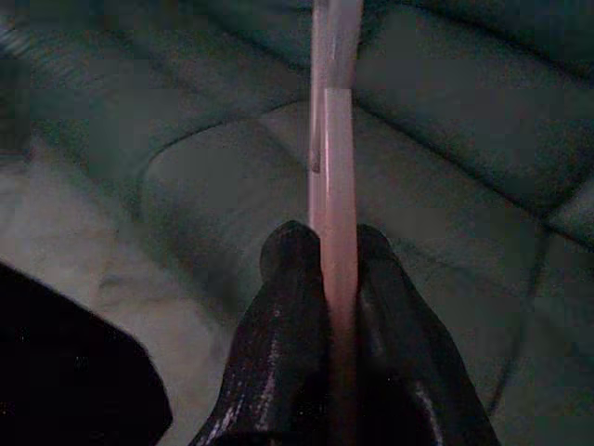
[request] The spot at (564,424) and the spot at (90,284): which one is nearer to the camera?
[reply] the spot at (564,424)
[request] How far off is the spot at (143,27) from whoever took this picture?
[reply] 78.3 cm
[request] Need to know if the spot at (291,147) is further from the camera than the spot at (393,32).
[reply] no
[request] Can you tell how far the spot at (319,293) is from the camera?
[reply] 6.6 cm
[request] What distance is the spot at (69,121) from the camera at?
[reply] 57.6 cm
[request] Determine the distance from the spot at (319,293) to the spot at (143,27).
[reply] 89.0 cm
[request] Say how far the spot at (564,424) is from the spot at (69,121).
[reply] 74.8 cm
